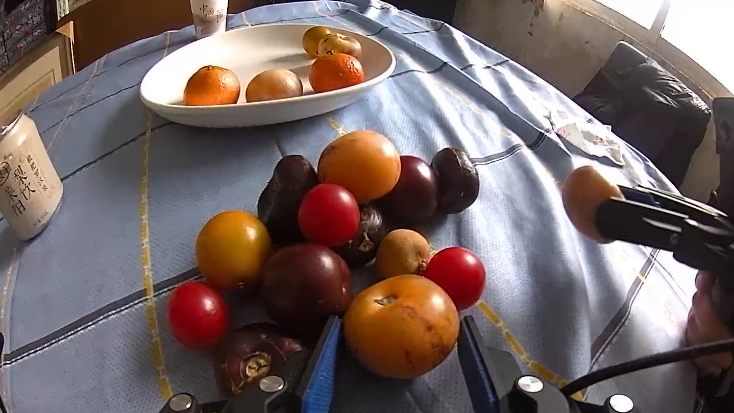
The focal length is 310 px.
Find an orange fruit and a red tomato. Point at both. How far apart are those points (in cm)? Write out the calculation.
Orange fruit: pixel (214, 84), depth ~ 17.8 cm
Red tomato: pixel (455, 269), depth ~ 13.3 cm
Offset across the image ~ 20.6 cm
Depth offset = 17.8 - 13.3 = 4.5 cm
Straight-line distance = sqrt(offset across the image**2 + depth offset**2) = sqrt(20.6**2 + 4.5**2) = 21.1 cm
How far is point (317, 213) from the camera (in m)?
0.13
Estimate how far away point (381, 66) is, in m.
0.27
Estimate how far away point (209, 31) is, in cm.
35.0
